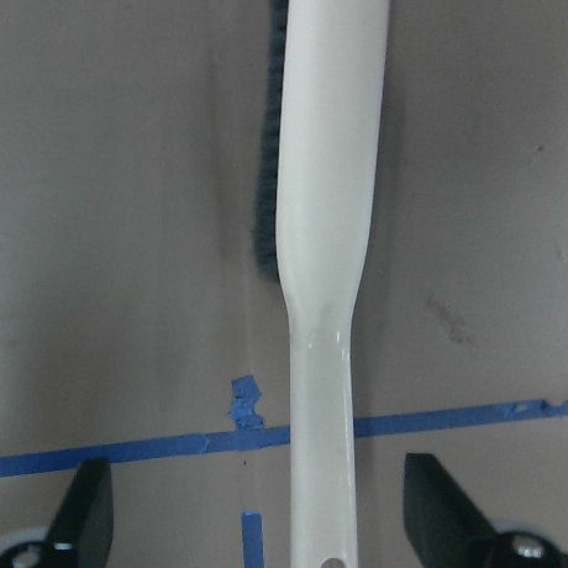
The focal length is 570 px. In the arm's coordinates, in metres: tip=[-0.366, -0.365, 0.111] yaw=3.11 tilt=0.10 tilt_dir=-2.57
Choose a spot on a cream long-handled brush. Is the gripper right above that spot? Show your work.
Cream long-handled brush: at (331, 222)
Where the gripper would land: (219, 379)
Error right in the picture ≈ 0.039 m
Error up in the picture ≈ 0.073 m
Picture right, in the arm's axes = (cos(yaw), sin(yaw)) = (cos(3.11), sin(3.11)) = (-1.000, 0.032)
Picture up, in the arm's axes = (-sin(yaw), cos(yaw)) = (-0.032, -1.000)
Move = error right * picture right + error up * picture up = 0.039 * (-1.000, 0.032) + 0.073 * (-0.032, -1.000) = (-0.041, -0.072) m
New position = tip + move = (-0.366, -0.365) + (-0.041, -0.072) = (-0.407, -0.437) m
Length of the move = sqrt((-0.041)^2 + (-0.072)^2) = 0.083 m
Lined up (within 0.02 m)? 0.083 >= 0.02, so no
